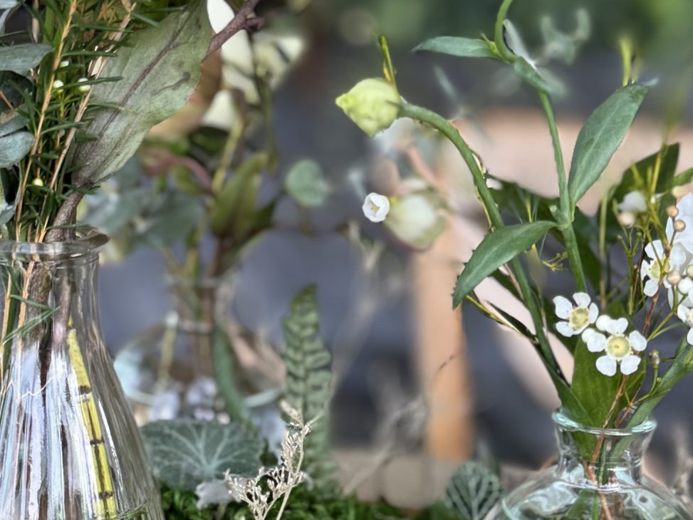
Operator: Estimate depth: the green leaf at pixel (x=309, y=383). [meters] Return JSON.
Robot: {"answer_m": 0.841}
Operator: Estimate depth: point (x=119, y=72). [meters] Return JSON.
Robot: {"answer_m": 0.701}
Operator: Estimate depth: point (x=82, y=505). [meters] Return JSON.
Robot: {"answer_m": 0.728}
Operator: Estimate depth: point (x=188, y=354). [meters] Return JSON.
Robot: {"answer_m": 0.903}
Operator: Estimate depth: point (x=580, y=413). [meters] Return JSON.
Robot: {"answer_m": 0.726}
